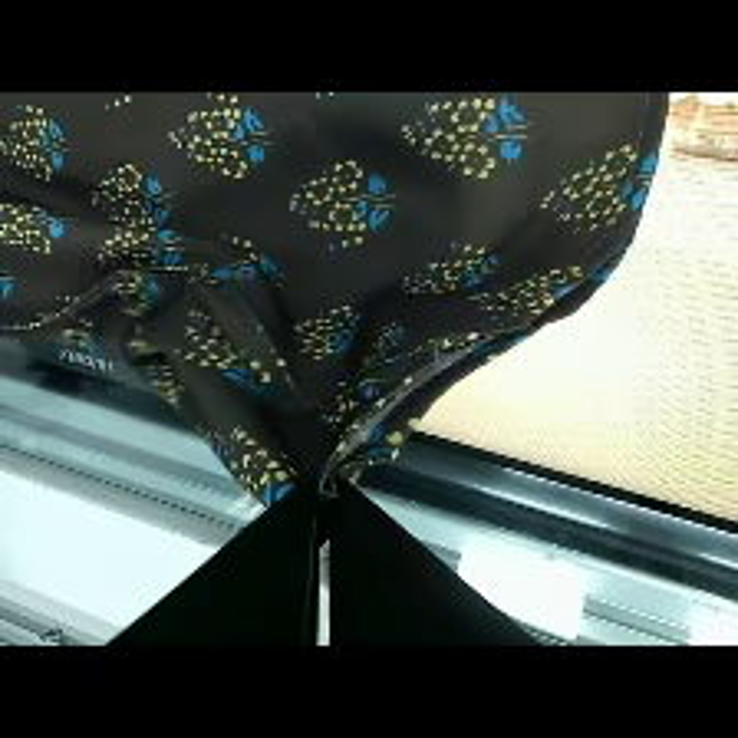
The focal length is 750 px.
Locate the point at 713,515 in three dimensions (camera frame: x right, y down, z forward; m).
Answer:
(0.135, 0.036, 0.260)

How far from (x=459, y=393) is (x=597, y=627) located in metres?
0.103

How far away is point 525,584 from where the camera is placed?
0.961 ft

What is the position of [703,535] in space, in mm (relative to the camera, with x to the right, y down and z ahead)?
(133, 43, 263)

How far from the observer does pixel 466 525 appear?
297 millimetres

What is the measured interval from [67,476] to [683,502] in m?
0.277

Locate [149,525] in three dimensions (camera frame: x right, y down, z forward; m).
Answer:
(-0.082, 0.055, 0.362)

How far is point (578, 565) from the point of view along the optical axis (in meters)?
0.283

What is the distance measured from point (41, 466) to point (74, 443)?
0.089ft

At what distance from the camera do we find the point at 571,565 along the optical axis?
0.931 ft

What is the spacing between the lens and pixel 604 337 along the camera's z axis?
0.843ft

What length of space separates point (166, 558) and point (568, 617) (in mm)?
184

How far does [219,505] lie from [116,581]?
0.260ft

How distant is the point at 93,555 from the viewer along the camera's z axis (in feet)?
1.254

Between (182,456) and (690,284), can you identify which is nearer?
(690,284)

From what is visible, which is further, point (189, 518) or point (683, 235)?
point (189, 518)

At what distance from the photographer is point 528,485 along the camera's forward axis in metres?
0.283

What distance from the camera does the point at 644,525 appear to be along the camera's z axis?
270 millimetres

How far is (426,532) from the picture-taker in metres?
0.305

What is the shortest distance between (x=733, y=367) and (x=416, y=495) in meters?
0.121

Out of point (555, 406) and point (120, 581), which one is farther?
point (120, 581)
